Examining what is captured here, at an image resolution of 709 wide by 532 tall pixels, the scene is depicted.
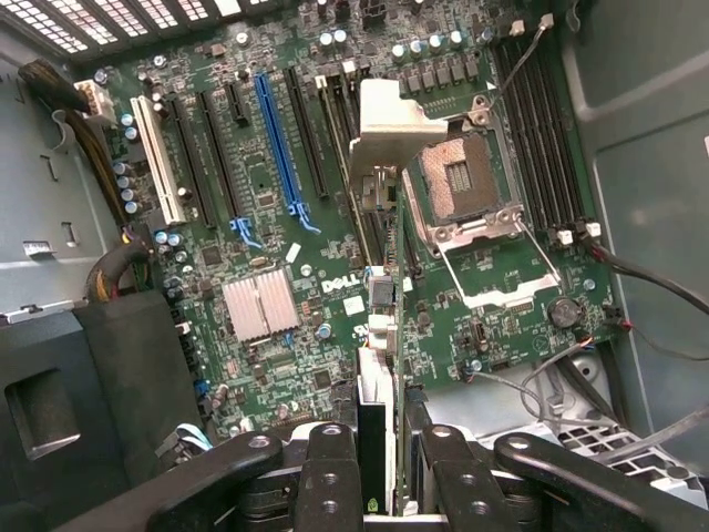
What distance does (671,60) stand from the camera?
22.3 cm

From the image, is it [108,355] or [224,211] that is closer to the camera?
[108,355]

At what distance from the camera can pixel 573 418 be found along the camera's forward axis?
1.119ft

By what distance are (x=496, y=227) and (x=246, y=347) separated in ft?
0.642

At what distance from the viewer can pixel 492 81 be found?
30.5 centimetres

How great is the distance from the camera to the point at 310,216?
1.008ft

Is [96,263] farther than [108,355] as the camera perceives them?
Yes

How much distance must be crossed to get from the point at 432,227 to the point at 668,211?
0.139 m

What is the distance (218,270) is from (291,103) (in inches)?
4.98

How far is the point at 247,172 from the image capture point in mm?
304

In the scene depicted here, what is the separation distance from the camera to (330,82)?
0.292 metres

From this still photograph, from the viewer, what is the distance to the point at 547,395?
34.1 centimetres

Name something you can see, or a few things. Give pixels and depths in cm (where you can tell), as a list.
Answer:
- gpu [376,438]
- motherboard [256,237]: 30.7 cm
- open CPU socket [460,183]: 30.7 cm

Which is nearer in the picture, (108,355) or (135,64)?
(108,355)

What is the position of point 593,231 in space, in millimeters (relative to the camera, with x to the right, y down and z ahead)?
(164, -28, 296)

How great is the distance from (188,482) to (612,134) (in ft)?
1.006

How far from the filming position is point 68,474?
0.181 metres

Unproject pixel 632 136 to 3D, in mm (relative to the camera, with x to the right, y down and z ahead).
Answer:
(169, -82, 262)
